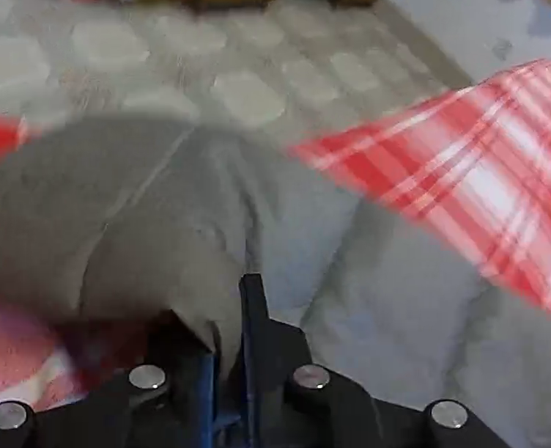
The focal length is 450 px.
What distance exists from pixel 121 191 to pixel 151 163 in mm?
17

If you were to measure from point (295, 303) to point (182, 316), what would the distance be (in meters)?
0.047

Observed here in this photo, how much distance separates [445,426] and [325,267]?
84 millimetres

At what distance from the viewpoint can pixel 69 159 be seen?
0.437 ft

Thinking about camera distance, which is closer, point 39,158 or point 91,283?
point 91,283

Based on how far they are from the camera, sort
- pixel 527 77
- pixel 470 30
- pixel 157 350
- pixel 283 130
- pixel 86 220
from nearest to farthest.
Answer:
pixel 157 350, pixel 86 220, pixel 527 77, pixel 283 130, pixel 470 30

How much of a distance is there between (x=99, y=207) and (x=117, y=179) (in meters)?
0.014

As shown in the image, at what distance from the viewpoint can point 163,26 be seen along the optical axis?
112.1cm

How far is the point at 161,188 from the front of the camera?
13.7 centimetres

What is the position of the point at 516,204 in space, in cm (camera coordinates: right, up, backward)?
(17.5, 0.9, -29.1)

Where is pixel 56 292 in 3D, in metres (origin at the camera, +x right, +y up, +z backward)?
(-0.055, -0.019, -0.104)

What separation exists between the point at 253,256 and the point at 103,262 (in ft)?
0.152

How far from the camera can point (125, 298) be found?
0.107 m

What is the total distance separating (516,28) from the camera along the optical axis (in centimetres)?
156.3

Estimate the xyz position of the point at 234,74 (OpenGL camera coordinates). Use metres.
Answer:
(-0.107, 0.397, -1.145)

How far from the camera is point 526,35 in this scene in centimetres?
154.8

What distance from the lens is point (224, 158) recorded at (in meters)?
0.160

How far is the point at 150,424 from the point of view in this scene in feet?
0.226

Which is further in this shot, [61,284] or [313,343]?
[313,343]

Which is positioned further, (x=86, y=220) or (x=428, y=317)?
(x=428, y=317)

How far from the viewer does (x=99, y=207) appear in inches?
4.85

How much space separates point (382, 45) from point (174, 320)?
74.41 inches

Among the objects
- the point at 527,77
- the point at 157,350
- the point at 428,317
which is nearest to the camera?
the point at 157,350
